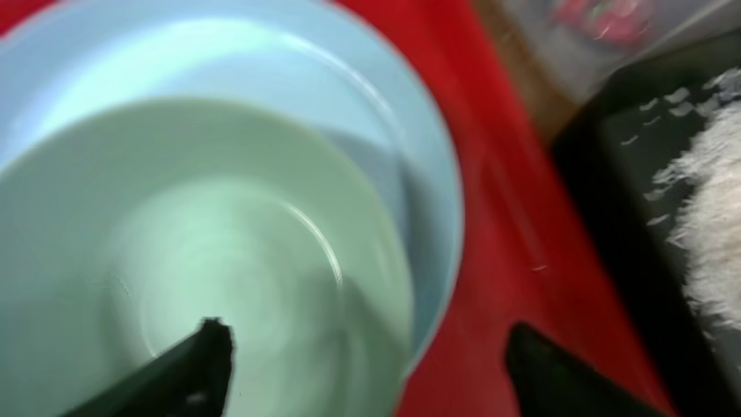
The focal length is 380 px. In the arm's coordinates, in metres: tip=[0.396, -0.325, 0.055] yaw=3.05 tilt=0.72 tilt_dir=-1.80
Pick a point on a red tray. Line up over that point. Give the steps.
Red tray: at (534, 279)
Spot straight below the gripper: (354, 331)
Gap right in the image ≈ 0.078 m
Gap up in the image ≈ 0.020 m
Image right, in the arm's axes = (cos(yaw), sin(yaw)) = (cos(3.05), sin(3.05)) = (-0.996, 0.091)
Image up, in the arm's axes = (-sin(yaw), cos(yaw)) = (-0.091, -0.996)
Move = gap right × image right + gap up × image up = 0.078 × (-0.996, 0.091) + 0.020 × (-0.091, -0.996) = (-0.080, -0.013) m
Target = tip + move = (0.396, -0.325) + (-0.080, -0.013) = (0.316, -0.338) m
Length of the move = √((-0.080)² + (-0.013)²) = 0.081 m
Lined up already (within 0.02 m)? 0.081 ≥ 0.02, so no
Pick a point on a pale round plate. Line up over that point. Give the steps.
Pale round plate: at (286, 56)
Spot straight below the gripper: (354, 331)
Gap right in the image ≈ -0.031 m
Gap up in the image ≈ 0.112 m
Image right, in the arm's axes = (cos(yaw), sin(yaw)) = (cos(3.05), sin(3.05)) = (-0.996, 0.091)
Image up, in the arm's axes = (-sin(yaw), cos(yaw)) = (-0.091, -0.996)
Move = gap right × image right + gap up × image up = -0.031 × (-0.996, 0.091) + 0.112 × (-0.091, -0.996) = (0.021, -0.114) m
Target = tip + move = (0.396, -0.325) + (0.021, -0.114) = (0.417, -0.439) m
Length of the move = √(0.021² + (-0.114)²) = 0.116 m
Lined up already (within 0.02 m)? 0.116 ≥ 0.02, so no
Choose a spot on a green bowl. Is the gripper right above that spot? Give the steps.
Green bowl: at (191, 213)
Spot straight below the gripper: (354, 331)
Gap right in the image ≈ -0.064 m
Gap up in the image ≈ 0.043 m
Image right, in the arm's axes = (cos(yaw), sin(yaw)) = (cos(3.05), sin(3.05)) = (-0.996, 0.091)
Image up, in the arm's axes = (-sin(yaw), cos(yaw)) = (-0.091, -0.996)
Move = gap right × image right + gap up × image up = -0.064 × (-0.996, 0.091) + 0.043 × (-0.091, -0.996) = (0.060, -0.049) m
Target = tip + move = (0.396, -0.325) + (0.060, -0.049) = (0.456, -0.374) m
Length of the move = √(0.060² + (-0.049)²) = 0.077 m
Lined up (within 0.02 m)? 0.077 ≥ 0.02, so no
